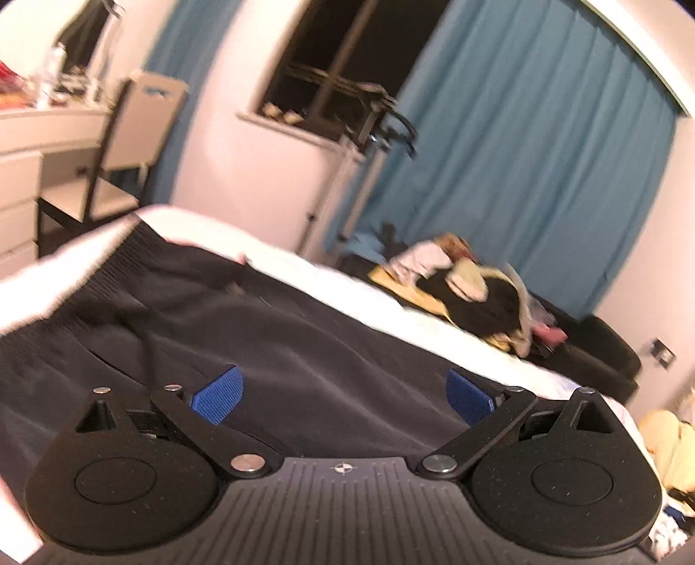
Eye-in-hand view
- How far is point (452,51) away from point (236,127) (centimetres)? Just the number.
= 116
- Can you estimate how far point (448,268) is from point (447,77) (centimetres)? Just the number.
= 92
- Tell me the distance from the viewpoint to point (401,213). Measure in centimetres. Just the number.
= 158
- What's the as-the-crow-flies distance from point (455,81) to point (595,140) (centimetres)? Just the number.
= 86
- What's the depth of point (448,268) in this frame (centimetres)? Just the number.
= 130
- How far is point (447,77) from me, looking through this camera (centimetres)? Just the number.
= 124
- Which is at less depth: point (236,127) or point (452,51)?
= point (452,51)
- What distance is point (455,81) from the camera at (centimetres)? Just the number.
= 125
